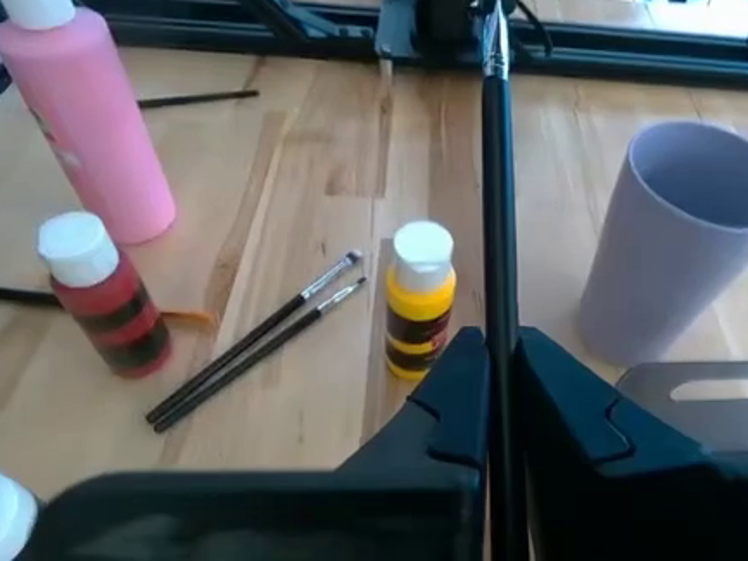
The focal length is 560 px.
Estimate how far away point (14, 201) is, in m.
0.374
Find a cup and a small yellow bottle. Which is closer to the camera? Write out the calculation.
Cup: pixel (702, 195), depth ≈ 29.8 cm
Small yellow bottle: pixel (422, 282), depth ≈ 25.3 cm
Depths: 25.3 < 29.8
Closer to the camera: small yellow bottle
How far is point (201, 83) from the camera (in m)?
0.480
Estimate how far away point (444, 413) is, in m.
0.069
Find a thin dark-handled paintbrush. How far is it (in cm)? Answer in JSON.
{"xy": [310, 318], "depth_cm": 33.2}
